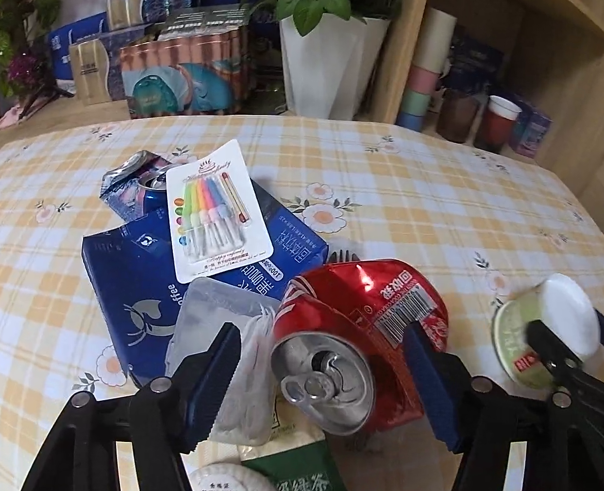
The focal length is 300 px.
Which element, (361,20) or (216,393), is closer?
(216,393)

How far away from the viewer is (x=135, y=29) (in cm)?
41.4

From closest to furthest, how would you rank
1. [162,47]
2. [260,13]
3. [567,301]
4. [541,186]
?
[567,301]
[162,47]
[541,186]
[260,13]

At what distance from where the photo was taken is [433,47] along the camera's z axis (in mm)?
349

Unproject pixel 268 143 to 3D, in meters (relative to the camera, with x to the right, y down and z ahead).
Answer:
(-0.043, -0.126, 0.352)

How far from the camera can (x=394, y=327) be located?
15.5cm

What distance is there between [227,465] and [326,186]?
0.259 metres

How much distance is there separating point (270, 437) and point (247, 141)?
0.323m

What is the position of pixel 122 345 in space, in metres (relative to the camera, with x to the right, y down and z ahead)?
(-0.094, 0.051, 0.129)

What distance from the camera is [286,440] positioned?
125 millimetres

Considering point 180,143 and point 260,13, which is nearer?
point 180,143

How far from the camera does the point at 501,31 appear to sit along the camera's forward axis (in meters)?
0.495

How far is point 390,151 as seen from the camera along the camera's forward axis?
37.1 centimetres

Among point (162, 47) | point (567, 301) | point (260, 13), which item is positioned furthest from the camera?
point (260, 13)

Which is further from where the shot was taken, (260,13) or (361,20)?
(260,13)

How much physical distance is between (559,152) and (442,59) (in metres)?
0.356

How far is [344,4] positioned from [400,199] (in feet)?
0.773

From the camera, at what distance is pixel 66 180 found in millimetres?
282

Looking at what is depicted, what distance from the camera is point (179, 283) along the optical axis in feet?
0.615

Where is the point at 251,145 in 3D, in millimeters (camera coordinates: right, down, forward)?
(-63, -121, 346)

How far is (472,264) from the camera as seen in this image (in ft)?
0.810

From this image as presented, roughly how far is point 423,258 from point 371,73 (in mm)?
342

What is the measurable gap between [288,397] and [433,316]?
95mm
